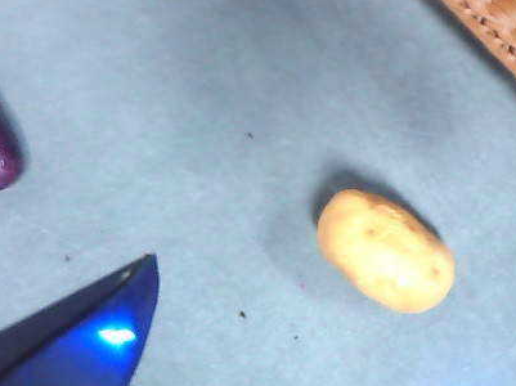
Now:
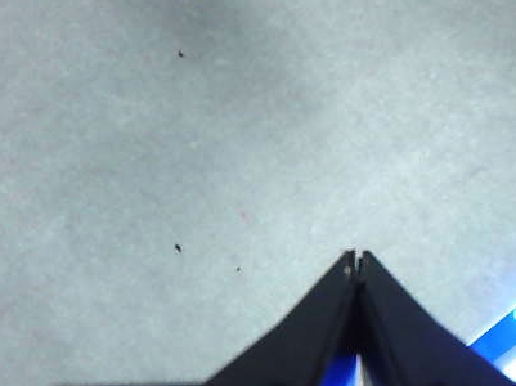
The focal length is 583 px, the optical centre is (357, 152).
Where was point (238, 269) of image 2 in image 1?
[296, 337]
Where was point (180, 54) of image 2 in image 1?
[250, 135]
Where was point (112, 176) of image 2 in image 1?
[187, 247]
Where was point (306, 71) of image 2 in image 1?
[363, 151]
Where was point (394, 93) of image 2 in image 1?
[445, 172]
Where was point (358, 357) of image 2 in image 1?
on the gripper
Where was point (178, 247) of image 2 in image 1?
[242, 314]
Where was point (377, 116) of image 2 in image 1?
[429, 194]
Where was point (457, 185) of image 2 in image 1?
[505, 264]
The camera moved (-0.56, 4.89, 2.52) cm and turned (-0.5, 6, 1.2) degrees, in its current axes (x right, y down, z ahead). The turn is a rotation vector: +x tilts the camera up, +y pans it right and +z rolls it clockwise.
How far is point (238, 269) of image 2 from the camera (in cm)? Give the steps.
Same point in image 1: (296, 337)
Lens distortion: small
With the camera's turn undone = (296, 337) rotated by (0.5, -6, -1.2) degrees = (238, 336)
Shift in y = 336 - 269 = 67 px
Pixels from centre = 336 - 152 = 184 px
Depth = (focal length * move down - pixels from centre * move ahead) / shift = (583 * 4.89 - 184 * 2.52) / 67 = (2850.87 - 463.68) / 67 = 2387.19 / 67 = 35.6 cm
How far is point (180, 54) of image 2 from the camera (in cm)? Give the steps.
Same point in image 1: (250, 135)
Lens distortion: small
With the camera's turn undone = (250, 135) rotated by (0.5, -6, -1.2) degrees = (185, 132)
Shift in y = 132 - 54 = 78 px
Pixels from centre = 132 - 152 = -20 px
Depth = (focal length * move down - pixels from centre * move ahead) / shift = (583 * 4.89 - (-20) * 2.52) / 78 = (2850.87 - (-50.4)) / 78 = 2901.27 / 78 = 37.2 cm
